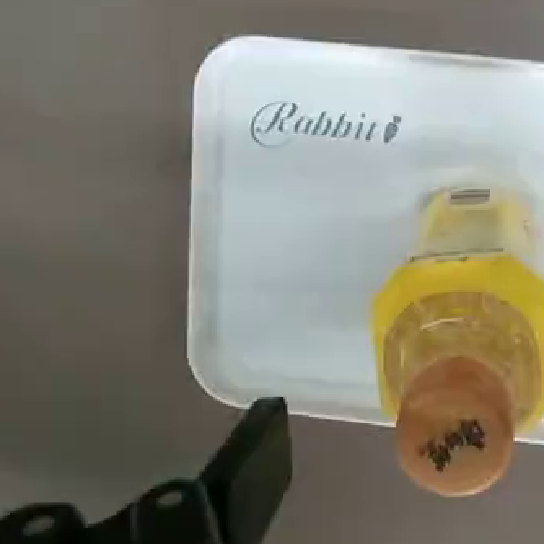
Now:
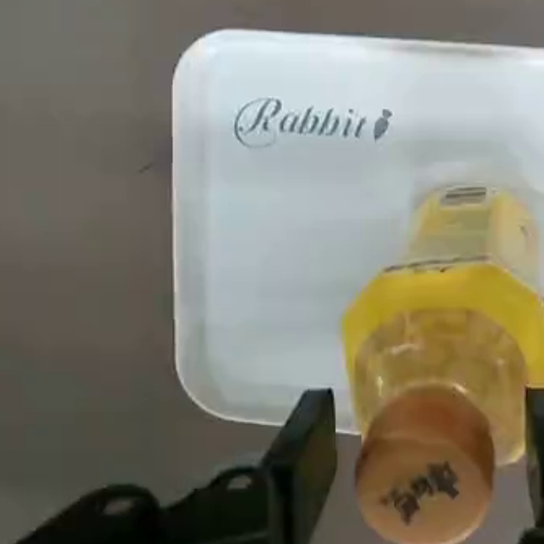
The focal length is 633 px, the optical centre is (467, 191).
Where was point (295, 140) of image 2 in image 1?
[309, 142]
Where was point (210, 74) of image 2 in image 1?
[230, 77]
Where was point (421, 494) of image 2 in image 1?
[453, 446]
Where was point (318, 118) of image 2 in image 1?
[331, 121]
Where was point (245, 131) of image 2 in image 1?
[261, 131]
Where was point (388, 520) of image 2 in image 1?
[423, 469]
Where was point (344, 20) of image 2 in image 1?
[358, 30]
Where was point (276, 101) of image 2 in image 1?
[292, 105]
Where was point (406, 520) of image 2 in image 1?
[439, 469]
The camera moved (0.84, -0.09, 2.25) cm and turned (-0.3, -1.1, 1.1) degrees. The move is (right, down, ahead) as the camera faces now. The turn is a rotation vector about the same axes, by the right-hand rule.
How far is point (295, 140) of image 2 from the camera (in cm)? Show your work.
Match in image 1: (309, 142)
Lens distortion: small
With the camera's turn undone = (309, 142) rotated by (0.3, 1.1, -1.1) degrees = (321, 142)
Disparity in x = 321 - 295 = 26 px
Pixels from centre = 321 - 467 = -146 px
Depth = (focal length · move right - pixels from centre · move ahead) / disparity = (633 · 0.84 - (-146) · 2.25) / 26 = (531.72 - (-328.5)) / 26 = 860.22 / 26 = 33.1 cm
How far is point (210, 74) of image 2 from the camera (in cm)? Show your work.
Match in image 1: (230, 77)
Lens distortion: small
With the camera's turn undone = (230, 77) rotated by (0.3, 1.1, -1.1) degrees = (241, 79)
Disparity in x = 241 - 210 = 31 px
Pixels from centre = 241 - 467 = -226 px
Depth = (focal length · move right - pixels from centre · move ahead) / disparity = (633 · 0.84 - (-226) · 2.25) / 31 = (531.72 - (-508.5)) / 31 = 1040.22 / 31 = 33.6 cm
